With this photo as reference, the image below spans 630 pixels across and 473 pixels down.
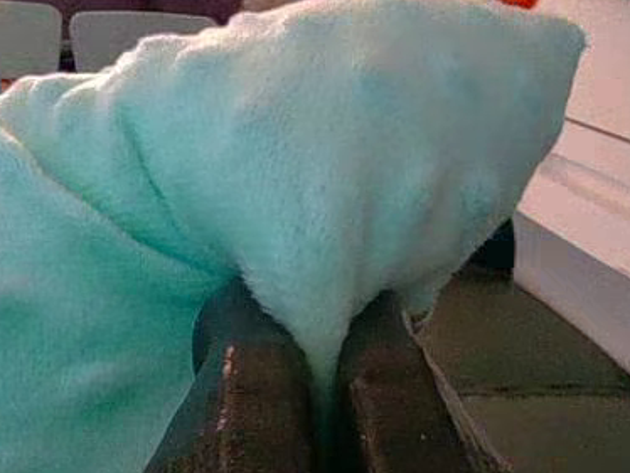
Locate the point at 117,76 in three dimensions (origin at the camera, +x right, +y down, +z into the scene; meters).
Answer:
(-0.034, -0.028, 0.117)

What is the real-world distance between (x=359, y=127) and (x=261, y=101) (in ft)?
0.045

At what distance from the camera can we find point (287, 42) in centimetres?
10.4

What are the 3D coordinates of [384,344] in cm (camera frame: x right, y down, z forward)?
(0.7, 1.2, 7.3)

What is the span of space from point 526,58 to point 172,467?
3.72 inches

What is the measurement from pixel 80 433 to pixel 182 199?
35mm

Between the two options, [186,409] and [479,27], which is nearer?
[186,409]

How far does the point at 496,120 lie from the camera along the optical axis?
111 millimetres

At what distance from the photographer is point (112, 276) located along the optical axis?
9.8cm

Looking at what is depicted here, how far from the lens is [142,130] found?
103 millimetres

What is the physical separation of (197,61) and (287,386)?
0.190 ft

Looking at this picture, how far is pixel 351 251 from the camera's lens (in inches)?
3.22

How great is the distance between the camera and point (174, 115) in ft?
0.328

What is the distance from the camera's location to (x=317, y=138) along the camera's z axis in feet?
0.285

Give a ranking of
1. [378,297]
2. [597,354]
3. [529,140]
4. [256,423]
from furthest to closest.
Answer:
[597,354]
[529,140]
[378,297]
[256,423]

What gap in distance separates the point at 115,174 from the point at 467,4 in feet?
0.225

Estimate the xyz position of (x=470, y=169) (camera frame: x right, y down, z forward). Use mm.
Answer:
(23, -10, 103)

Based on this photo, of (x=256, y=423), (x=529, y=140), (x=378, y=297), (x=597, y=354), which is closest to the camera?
(x=256, y=423)

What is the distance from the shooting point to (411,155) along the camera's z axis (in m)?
0.093

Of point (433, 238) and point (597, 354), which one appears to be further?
point (597, 354)

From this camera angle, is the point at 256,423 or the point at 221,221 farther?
the point at 221,221

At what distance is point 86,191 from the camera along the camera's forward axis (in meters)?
0.104

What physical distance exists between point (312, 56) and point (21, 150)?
0.167 ft
